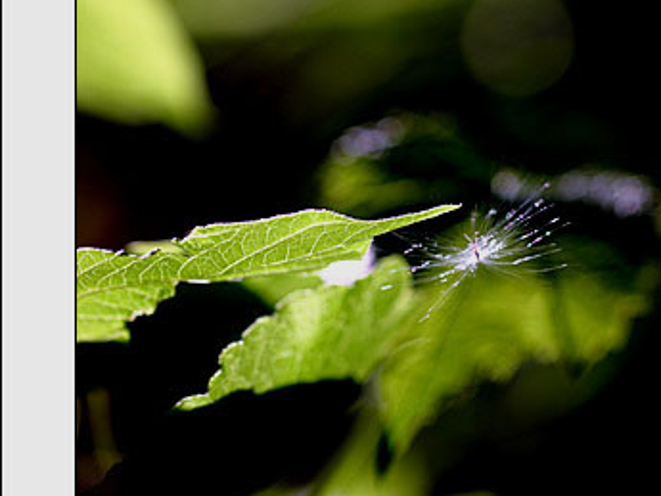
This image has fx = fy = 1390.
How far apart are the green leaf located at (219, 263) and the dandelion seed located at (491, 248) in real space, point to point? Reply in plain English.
The straight-line distance between the green leaf located at (219, 263) and the dandelion seed located at (491, 248) is 4.4 cm.
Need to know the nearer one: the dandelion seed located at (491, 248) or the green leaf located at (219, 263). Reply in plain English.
Between the green leaf located at (219, 263) and the dandelion seed located at (491, 248), the nearer to the camera turns out to be the green leaf.
